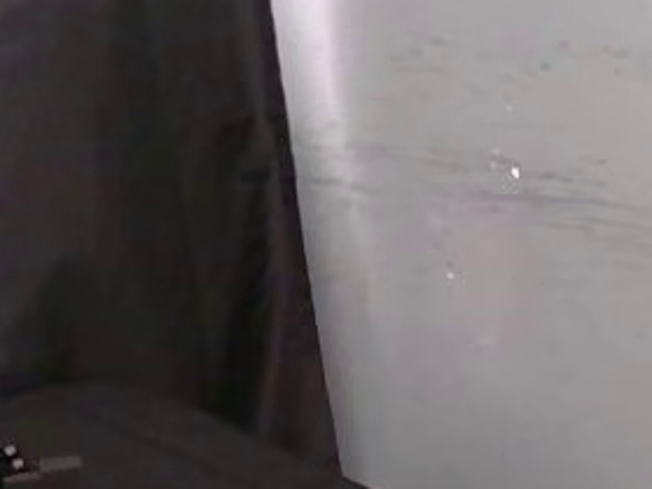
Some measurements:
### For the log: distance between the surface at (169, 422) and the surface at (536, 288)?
It comes to 362 millimetres.

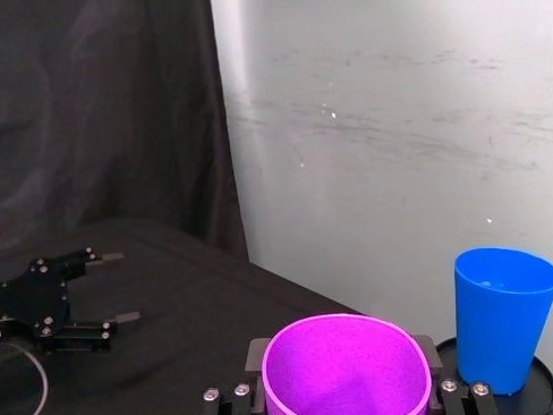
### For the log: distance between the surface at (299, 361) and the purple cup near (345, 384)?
It comes to 21 millimetres.

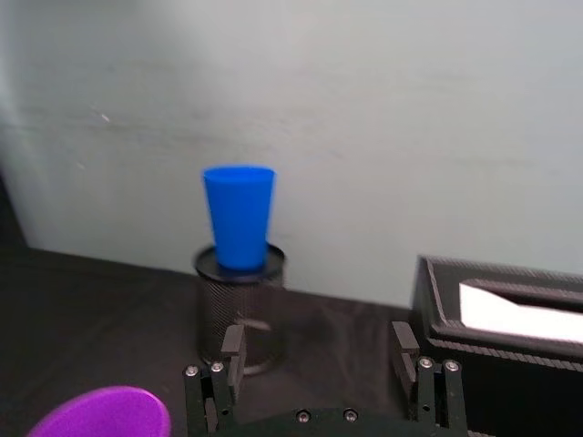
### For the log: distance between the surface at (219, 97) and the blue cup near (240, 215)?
It comes to 499 millimetres.

